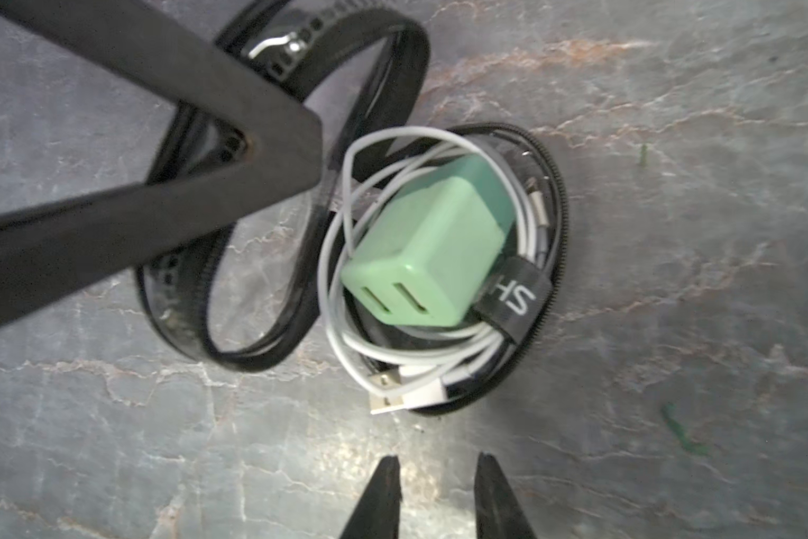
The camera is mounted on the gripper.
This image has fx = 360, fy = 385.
the teal charger block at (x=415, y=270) lateral position vs fingertips ... 0.5 centimeters left
fingertips to the teal charger block along approach axis ... 1.8 centimeters
